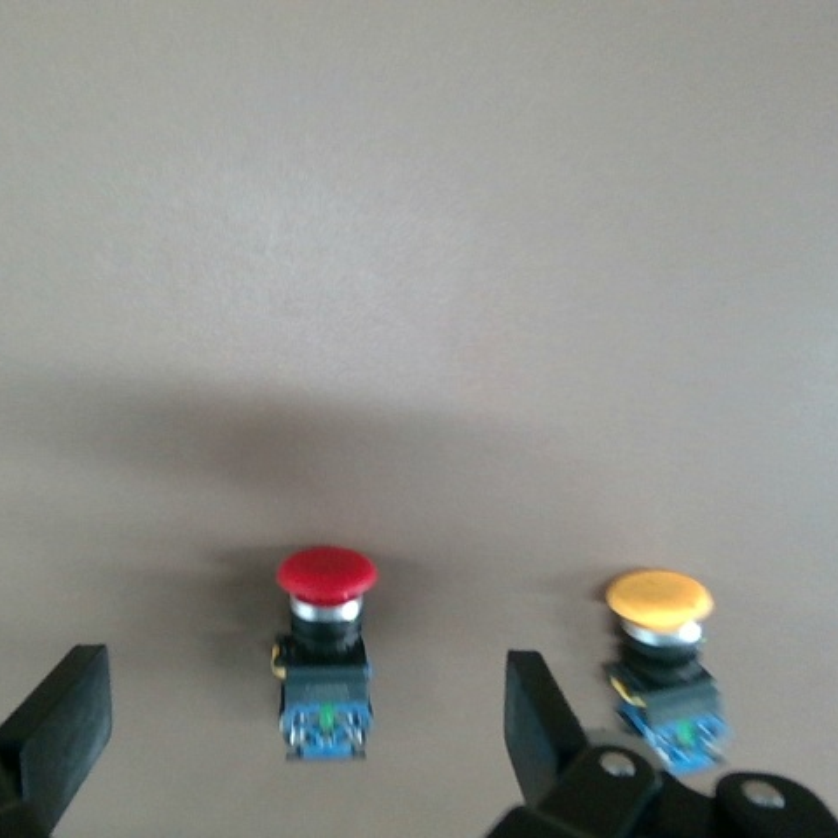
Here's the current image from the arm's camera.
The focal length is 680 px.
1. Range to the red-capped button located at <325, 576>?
10.4 inches
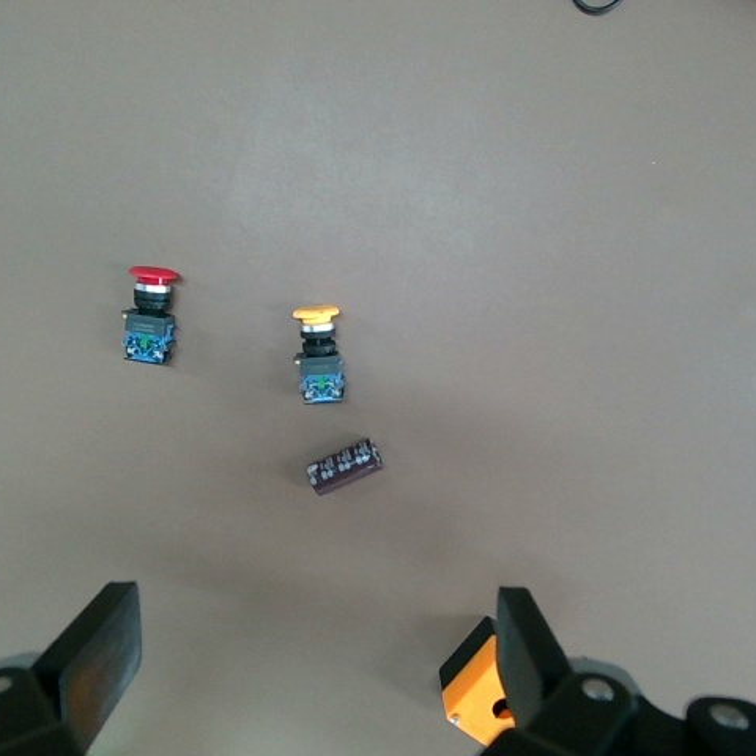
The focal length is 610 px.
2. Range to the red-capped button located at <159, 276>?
19.5 inches
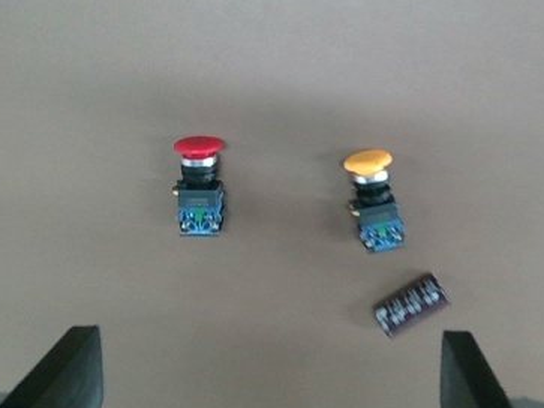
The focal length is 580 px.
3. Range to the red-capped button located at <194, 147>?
18.4 inches
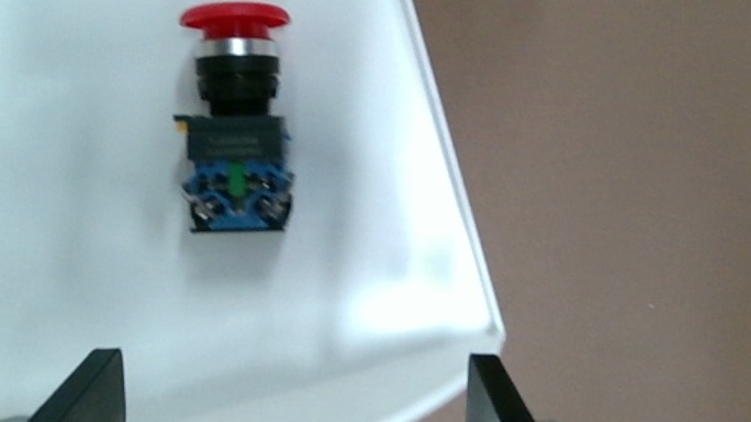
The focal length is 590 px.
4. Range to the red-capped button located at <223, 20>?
8.2 inches
